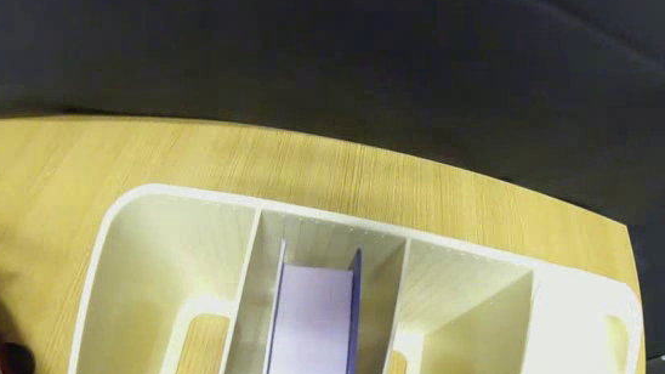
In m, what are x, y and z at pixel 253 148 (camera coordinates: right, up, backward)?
(-0.093, 0.054, -0.464)

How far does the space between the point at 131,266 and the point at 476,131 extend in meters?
0.34

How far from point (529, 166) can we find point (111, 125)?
1.724ft

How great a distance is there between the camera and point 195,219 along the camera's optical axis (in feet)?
0.69

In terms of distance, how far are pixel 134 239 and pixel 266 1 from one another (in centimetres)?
20.6

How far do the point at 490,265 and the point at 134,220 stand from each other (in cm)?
20.6

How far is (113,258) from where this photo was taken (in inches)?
8.10

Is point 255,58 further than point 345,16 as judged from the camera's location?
Yes

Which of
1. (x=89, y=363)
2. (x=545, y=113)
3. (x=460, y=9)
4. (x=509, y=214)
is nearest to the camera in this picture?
(x=89, y=363)

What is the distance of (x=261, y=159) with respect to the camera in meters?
0.46

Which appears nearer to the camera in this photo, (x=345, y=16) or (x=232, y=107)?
(x=345, y=16)

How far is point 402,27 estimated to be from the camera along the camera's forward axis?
25.3cm

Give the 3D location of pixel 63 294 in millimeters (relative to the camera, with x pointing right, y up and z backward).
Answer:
(-277, -111, -319)

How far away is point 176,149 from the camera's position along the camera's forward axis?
0.45 metres

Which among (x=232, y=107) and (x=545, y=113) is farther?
(x=232, y=107)

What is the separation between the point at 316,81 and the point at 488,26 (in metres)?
0.16

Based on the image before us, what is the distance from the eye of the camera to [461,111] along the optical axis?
341mm

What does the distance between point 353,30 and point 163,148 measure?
294 mm

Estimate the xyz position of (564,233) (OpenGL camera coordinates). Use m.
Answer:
(0.317, -0.049, -0.462)

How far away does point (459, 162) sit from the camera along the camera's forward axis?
18.21 inches

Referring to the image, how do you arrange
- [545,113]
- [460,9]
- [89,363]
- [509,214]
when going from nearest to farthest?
[89,363] < [460,9] < [545,113] < [509,214]

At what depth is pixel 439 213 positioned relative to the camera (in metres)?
0.45

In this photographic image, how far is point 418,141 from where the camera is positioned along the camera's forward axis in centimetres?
42.9
